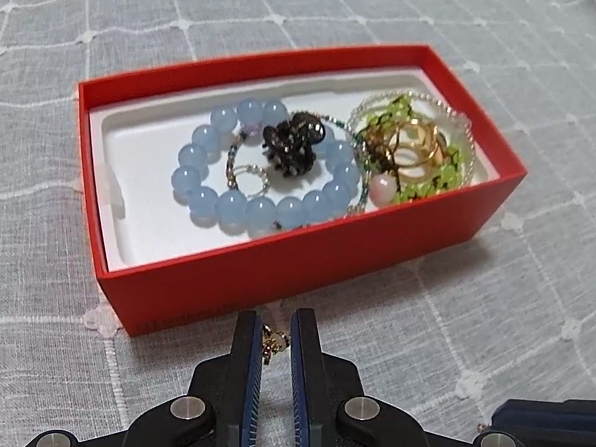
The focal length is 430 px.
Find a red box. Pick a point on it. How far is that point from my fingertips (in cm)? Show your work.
Where the fingertips would meet: pixel (280, 314), depth ≈ 13.1 cm
Red box: pixel (168, 292), depth ≈ 14.0 cm
Forward = object depth - fingertip depth = 14.0 - 13.1 = 0.9 cm
Right of the fingertips ≈ -3.8 cm
Down from the fingertips ≈ -0.4 cm
Total distance = √(forward² + right² + down²) = √(0.9² + (-3.8)² + (-0.4)²) = 3.9 cm
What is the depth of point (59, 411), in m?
0.136
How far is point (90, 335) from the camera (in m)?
0.158
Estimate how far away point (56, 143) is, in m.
0.212
